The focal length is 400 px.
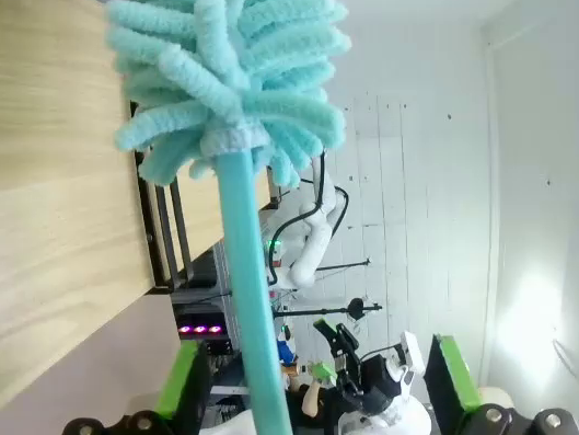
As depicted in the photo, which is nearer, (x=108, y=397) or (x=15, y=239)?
(x=15, y=239)

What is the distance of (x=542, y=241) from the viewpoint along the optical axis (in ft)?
7.32

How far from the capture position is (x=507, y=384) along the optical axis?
2.75 metres

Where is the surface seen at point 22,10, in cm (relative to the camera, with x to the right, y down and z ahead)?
(-13.3, -10.4, 14.5)

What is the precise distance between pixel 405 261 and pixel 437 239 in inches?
12.83

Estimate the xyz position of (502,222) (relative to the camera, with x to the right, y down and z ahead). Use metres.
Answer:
(1.715, 0.026, 2.883)

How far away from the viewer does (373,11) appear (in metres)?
2.60

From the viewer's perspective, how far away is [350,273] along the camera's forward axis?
10.883 feet

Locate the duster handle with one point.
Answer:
(252, 302)

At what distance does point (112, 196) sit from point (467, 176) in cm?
320.0

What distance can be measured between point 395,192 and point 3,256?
124.82 inches

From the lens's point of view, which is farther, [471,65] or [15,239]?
[471,65]

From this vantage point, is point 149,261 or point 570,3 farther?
point 570,3

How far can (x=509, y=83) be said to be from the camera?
8.055 feet

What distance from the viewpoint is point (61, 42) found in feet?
0.59

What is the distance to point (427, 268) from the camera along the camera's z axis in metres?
3.19

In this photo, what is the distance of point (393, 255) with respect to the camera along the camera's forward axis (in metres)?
3.23

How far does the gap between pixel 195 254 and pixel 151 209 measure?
8.9cm
